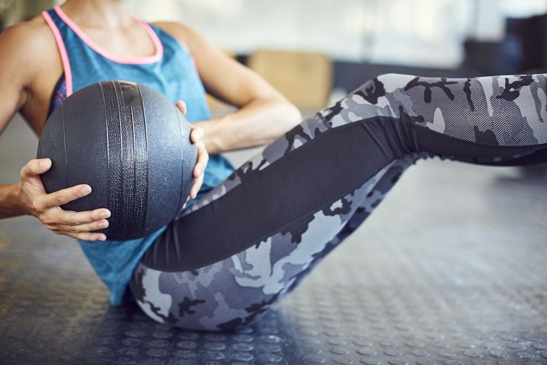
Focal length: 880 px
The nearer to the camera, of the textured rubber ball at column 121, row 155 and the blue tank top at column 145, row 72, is the textured rubber ball.
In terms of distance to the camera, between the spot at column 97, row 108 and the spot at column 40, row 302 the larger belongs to the spot at column 40, row 302.
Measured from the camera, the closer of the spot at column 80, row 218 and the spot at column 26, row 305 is the spot at column 80, row 218.
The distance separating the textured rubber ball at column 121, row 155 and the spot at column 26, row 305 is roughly 48 cm.
